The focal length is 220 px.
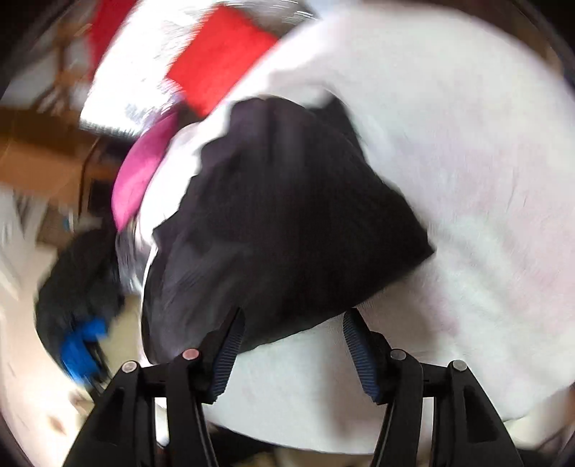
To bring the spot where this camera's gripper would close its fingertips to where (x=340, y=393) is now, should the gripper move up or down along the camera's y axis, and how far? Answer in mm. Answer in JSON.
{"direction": "down", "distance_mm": 87}

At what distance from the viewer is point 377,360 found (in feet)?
0.245

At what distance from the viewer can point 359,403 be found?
14.6 cm

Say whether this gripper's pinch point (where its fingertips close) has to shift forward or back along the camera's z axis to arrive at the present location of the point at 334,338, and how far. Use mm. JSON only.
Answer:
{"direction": "forward", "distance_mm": 49}

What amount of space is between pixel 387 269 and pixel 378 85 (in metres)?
0.216

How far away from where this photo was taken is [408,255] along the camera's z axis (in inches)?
5.42

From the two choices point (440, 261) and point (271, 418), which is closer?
point (440, 261)

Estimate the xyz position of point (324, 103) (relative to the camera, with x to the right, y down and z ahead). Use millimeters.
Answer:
(43, -197, 240)

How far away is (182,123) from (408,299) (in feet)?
3.615

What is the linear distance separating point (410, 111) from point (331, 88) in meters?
0.133

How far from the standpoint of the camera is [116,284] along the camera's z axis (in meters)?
0.686

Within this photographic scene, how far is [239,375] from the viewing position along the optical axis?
0.260 meters

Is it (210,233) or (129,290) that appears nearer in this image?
(210,233)

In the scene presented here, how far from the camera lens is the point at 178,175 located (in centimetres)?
59.4

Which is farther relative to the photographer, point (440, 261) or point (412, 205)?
point (412, 205)

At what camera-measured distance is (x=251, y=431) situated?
0.218 metres

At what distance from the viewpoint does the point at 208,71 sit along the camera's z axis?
0.543 m

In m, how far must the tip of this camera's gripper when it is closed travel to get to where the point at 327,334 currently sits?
0.071

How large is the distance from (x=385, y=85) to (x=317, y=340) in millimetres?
285

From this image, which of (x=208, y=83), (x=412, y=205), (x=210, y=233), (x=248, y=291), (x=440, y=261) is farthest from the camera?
(x=208, y=83)

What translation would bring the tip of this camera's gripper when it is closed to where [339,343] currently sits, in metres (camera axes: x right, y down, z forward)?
(0.040, 0.042, 0.045)

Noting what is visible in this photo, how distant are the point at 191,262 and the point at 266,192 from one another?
0.423 ft

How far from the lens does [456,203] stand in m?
0.129

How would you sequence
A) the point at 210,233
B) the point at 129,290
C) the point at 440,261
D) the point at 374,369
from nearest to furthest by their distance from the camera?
the point at 374,369
the point at 440,261
the point at 210,233
the point at 129,290

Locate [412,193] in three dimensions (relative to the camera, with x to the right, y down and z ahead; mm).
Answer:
(97, -47, 155)

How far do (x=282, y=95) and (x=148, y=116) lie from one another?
0.893m

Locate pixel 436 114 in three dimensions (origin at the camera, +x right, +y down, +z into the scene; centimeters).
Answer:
(13.5, -12.9, 14.2)
